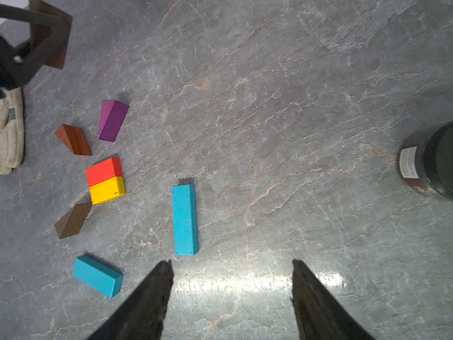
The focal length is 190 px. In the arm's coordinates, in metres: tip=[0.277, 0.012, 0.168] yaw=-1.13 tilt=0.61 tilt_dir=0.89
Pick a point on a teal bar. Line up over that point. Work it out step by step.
Teal bar: pixel (99, 276)
Spot straight below the gripper: (263, 218)
Error right in the picture ≈ -0.259 m
Error up in the picture ≈ -0.099 m
Picture right, in the arm's axes = (cos(yaw), sin(yaw)) = (cos(-1.13), sin(-1.13)) = (0.427, -0.904)
Picture up, in the arm's axes = (-sin(yaw), cos(yaw)) = (0.904, 0.427)
Move = error right * picture right + error up * picture up = -0.259 * (0.427, -0.904) + (-0.099) * (0.904, 0.427) = (-0.200, 0.192) m
Target = tip + move = (0.277, 0.012) + (-0.200, 0.192) = (0.077, 0.204) m
Distance to move = sqrt((-0.200)^2 + 0.192^2) = 0.277 m
Lined up before the move (within 0.02 m)? 0.277 >= 0.02, so no
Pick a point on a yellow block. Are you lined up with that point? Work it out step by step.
Yellow block: pixel (109, 189)
Spot straight below the gripper: (263, 218)
Error right in the picture ≈ -0.245 m
Error up in the picture ≈ 0.032 m
Picture right, in the arm's axes = (cos(yaw), sin(yaw)) = (cos(-1.13), sin(-1.13)) = (0.427, -0.904)
Picture up, in the arm's axes = (-sin(yaw), cos(yaw)) = (0.904, 0.427)
Move = error right * picture right + error up * picture up = -0.245 * (0.427, -0.904) + 0.032 * (0.904, 0.427) = (-0.076, 0.235) m
Target = tip + move = (0.277, 0.012) + (-0.076, 0.235) = (0.201, 0.247) m
Distance to move = sqrt((-0.076)^2 + 0.235^2) = 0.247 m
Lined up (within 0.02 m)? 0.247 >= 0.02, so no
